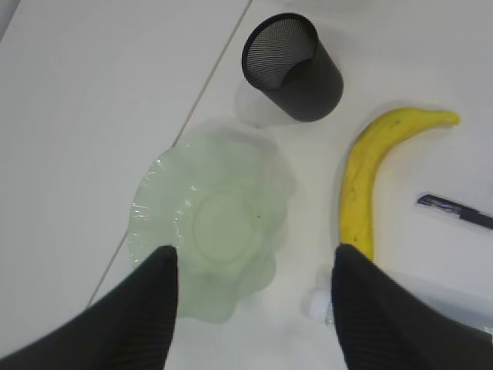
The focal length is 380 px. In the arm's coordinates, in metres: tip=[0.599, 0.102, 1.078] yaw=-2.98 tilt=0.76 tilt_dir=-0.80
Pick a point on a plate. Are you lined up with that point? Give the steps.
Plate: at (158, 223)
Where the gripper would land if lowered straight down: (398, 267)
Offset right in the image ~ -0.292 m
Offset up in the image ~ 0.054 m
Image right, in the arm's axes = (cos(yaw), sin(yaw)) = (cos(-2.98), sin(-2.98)) = (-0.987, -0.161)
Image up, in the arm's axes = (-sin(yaw), cos(yaw)) = (0.161, -0.987)
Move = offset right * image right + offset up * image up = -0.292 * (-0.987, -0.161) + 0.054 * (0.161, -0.987) = (0.297, -0.006) m
Goal = tip + move = (0.599, 0.102) + (0.297, -0.006) = (0.896, 0.096) m
Distance to move = sqrt(0.297**2 + (-0.006)**2) = 0.297 m
Lined up (within 0.02 m)? 0.297 >= 0.02, so no
